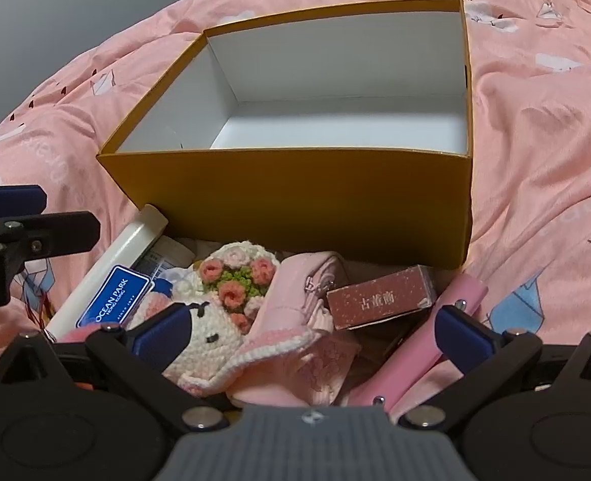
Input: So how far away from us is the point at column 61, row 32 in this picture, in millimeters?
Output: approximately 1223 mm
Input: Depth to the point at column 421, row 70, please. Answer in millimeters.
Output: approximately 350 mm
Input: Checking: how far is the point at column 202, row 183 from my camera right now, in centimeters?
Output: approximately 27.4 cm
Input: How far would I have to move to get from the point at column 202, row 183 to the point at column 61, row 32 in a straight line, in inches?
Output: approximately 62.2 in
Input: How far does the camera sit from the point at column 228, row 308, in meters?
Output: approximately 0.234 m
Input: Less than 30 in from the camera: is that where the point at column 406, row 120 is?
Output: yes
